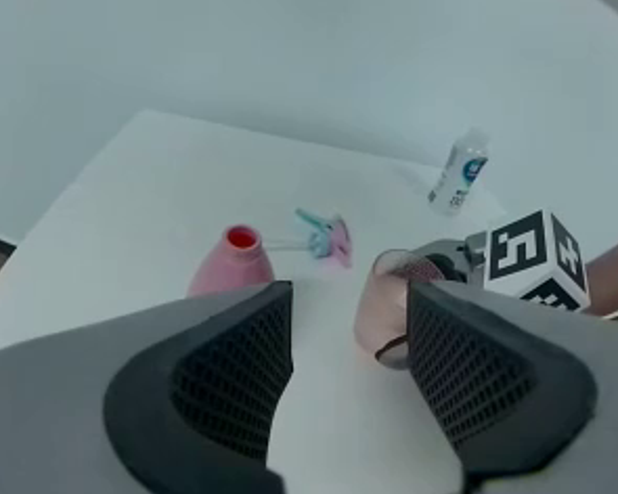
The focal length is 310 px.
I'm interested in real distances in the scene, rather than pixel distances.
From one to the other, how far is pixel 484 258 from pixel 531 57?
63.9 cm

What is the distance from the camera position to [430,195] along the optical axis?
1.918 ft

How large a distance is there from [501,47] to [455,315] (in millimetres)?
740

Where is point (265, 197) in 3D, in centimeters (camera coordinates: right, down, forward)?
(-6.9, -7.4, 49.7)

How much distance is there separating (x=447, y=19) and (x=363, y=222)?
463 mm

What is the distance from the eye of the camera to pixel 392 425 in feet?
0.996

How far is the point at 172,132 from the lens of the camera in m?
0.557

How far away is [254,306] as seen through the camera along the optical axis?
11.1cm

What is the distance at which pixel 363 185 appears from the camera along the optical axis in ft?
1.940

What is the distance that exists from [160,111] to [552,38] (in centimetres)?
95.2

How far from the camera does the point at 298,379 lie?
1.054 ft

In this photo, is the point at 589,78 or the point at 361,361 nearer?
the point at 361,361

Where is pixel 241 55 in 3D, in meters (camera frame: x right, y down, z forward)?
(-0.148, -0.373, 0.556)

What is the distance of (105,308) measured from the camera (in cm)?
31.5

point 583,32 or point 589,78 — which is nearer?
point 583,32

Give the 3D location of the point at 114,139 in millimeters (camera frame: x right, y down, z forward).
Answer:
(-346, -164, 500)

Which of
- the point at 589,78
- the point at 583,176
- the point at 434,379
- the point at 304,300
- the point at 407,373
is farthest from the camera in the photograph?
the point at 583,176

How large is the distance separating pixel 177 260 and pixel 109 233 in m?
0.093

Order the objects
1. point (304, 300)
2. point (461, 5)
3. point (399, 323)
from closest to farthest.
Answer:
point (399, 323) → point (304, 300) → point (461, 5)

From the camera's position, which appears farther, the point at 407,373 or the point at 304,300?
the point at 304,300

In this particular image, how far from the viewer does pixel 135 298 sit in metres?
0.334

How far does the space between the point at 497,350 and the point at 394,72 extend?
0.656 meters

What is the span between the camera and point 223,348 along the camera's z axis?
9.4cm
